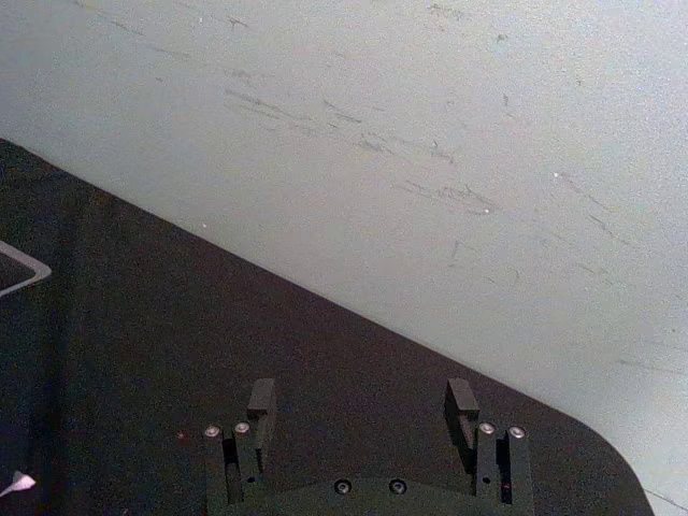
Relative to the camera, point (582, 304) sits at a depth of 38.7 centimetres.
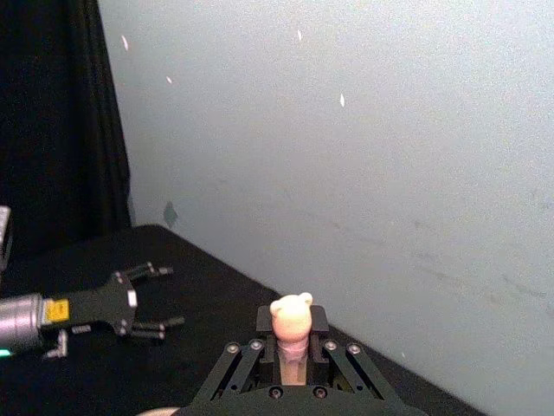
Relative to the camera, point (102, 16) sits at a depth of 85.8 centimetres.
